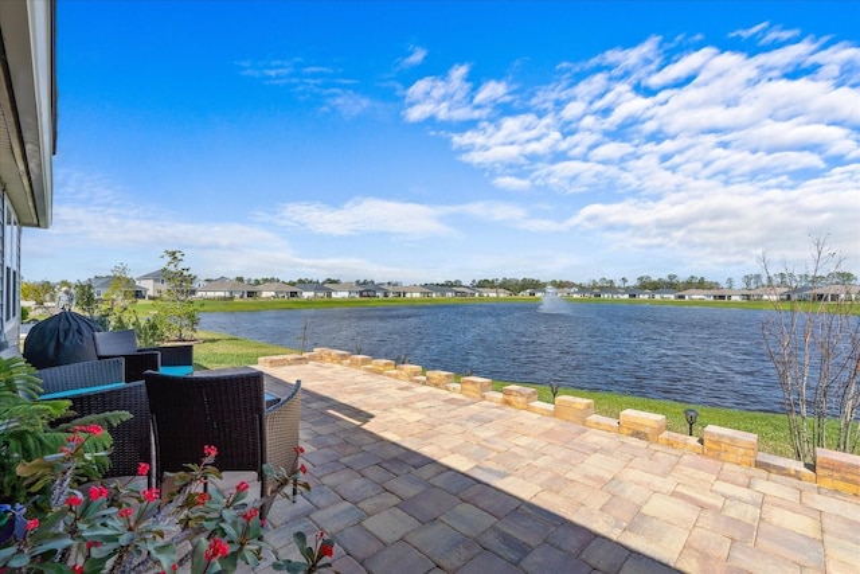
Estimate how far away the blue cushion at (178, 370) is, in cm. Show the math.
Edge pixels: (159, 371), (193, 370)
True span: about 38.7 cm
Apparent span = sqrt((193 - 159)^2 + (371 - 370)^2) = 34 px
Focal length: about 390 px
Depth = focal length * true span / apparent span = 390 * 38.7 / 34 = 443.9 cm
